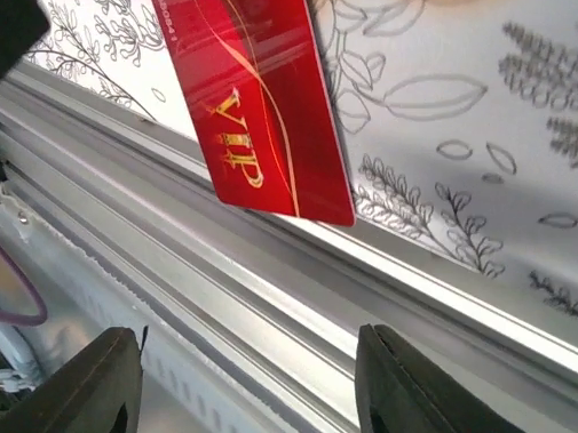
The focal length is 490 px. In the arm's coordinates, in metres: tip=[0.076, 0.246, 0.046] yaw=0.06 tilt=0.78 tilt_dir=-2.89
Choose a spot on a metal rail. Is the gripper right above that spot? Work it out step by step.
Metal rail: at (261, 253)
Spot straight below the gripper: (376, 245)
Error right in the image ~ -0.040 m
Error up in the image ~ -0.028 m
Image right, in the arm's axes = (cos(yaw), sin(yaw)) = (cos(0.06), sin(0.06)) = (0.998, 0.060)
Image up, in the arm's axes = (-sin(yaw), cos(yaw)) = (-0.060, 0.998)
Move = error right * image right + error up * image up = -0.040 * (0.998, 0.060) + (-0.028) * (-0.060, 0.998) = (-0.038, -0.030) m
Target = tip + move = (0.076, 0.246) + (-0.038, -0.030) = (0.038, 0.216) m
Length of the move = sqrt((-0.038)**2 + (-0.030)**2) = 0.048 m
Lined up (within 0.02 m)? 0.048 >= 0.02, so no
